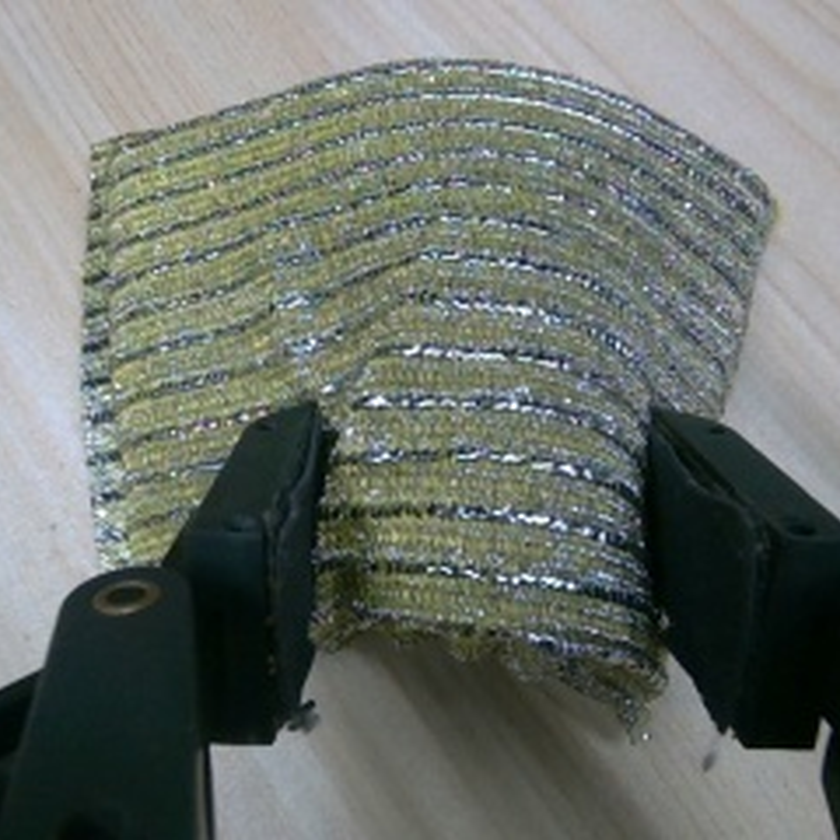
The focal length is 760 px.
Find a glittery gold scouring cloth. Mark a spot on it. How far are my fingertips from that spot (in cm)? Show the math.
Where the fingertips would meet: pixel (475, 463), depth: about 11.2 cm
Glittery gold scouring cloth: pixel (435, 243), depth: about 9.6 cm
Forward = object depth - fingertip depth = 9.6 - 11.2 = -1.6 cm
Right of the fingertips: about -0.6 cm
Down from the fingertips: about -2.9 cm
Distance = sqrt(forward^2 + right^2 + down^2) = sqrt((-1.6)^2 + (-0.6)^2 + (-2.9)^2) = 3.4 cm
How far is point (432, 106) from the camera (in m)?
0.10
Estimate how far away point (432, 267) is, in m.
0.10
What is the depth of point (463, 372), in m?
0.09
